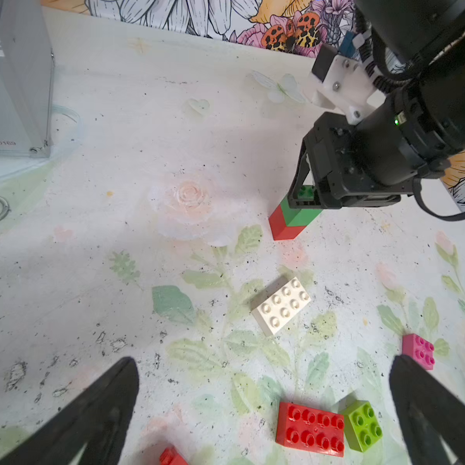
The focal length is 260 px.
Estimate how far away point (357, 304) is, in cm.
35.3
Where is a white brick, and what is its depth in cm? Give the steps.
Location: (290, 299)
Edges: (259, 325), (304, 289)
Span in pixels = sqrt((304 - 259)^2 + (325 - 289)^2) = 58 px
Real span ≈ 6.6 cm
Depth = focal length * real span / span in pixels = 260 * 6.6 / 58 = 29.6 cm
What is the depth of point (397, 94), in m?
0.179
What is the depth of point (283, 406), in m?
0.255
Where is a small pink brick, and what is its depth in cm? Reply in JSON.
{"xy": [416, 347], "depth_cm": 33.6}
